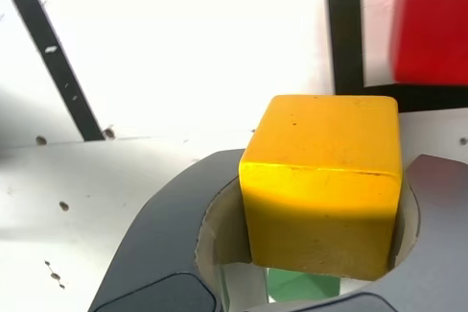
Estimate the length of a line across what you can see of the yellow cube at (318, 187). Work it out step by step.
Real size: about 5.4 cm
Opposite edges: (317, 274), (321, 95)
Size in pixels = sqrt((321 - 317)^2 + (274 - 95)^2) = 179 px
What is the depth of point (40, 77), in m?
0.259
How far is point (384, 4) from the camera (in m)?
0.188
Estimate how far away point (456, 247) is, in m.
0.070
